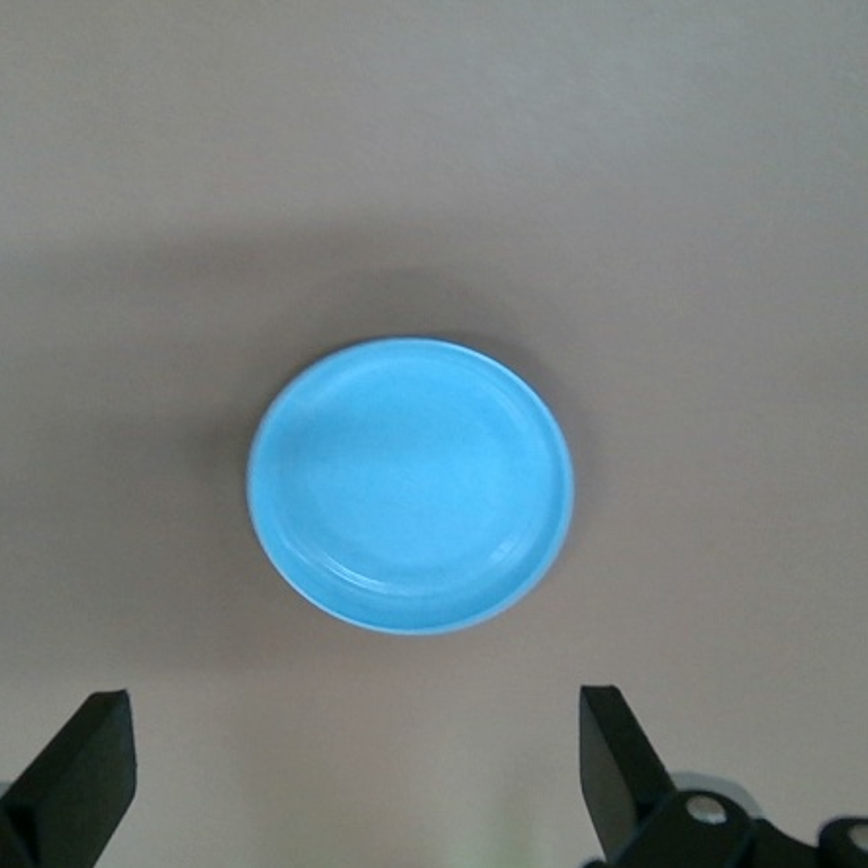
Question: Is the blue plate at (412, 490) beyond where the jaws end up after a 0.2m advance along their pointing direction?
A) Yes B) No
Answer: A

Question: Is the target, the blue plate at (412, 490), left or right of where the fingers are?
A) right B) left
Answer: A

